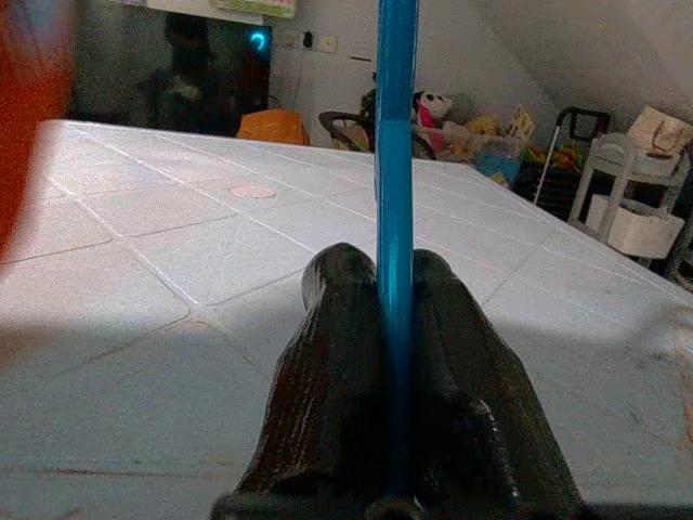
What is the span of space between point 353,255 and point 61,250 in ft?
0.932

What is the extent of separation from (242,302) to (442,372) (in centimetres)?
22.5

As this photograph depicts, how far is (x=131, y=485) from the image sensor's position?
0.147 m

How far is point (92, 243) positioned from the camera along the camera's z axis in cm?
31.4

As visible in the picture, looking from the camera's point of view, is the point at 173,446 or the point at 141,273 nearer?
the point at 173,446

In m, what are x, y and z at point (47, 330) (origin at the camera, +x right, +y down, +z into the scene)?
(-0.146, 0.036, 0.215)

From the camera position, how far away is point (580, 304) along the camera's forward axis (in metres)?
0.367

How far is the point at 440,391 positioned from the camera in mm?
60

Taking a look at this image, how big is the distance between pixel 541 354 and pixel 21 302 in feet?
0.998

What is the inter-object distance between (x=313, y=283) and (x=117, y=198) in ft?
1.279

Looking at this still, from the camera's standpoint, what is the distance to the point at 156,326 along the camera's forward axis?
23.4 centimetres

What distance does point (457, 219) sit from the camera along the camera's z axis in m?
0.546

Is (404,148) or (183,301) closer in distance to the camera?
(404,148)

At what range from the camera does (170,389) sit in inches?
7.60

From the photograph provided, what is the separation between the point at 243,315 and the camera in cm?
25.9

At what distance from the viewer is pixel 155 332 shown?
0.755ft

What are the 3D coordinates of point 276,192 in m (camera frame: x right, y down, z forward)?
(-0.081, -0.076, 0.518)

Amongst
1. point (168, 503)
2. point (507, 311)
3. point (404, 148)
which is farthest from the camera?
point (507, 311)

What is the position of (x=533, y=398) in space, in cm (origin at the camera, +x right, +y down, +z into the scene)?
(2.7, 2.0, 6.2)

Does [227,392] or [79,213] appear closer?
[227,392]

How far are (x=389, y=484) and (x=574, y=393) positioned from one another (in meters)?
0.224

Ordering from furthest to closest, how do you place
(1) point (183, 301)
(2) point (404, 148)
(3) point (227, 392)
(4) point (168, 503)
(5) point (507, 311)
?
1. (5) point (507, 311)
2. (1) point (183, 301)
3. (3) point (227, 392)
4. (4) point (168, 503)
5. (2) point (404, 148)

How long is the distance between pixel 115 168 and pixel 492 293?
435 mm
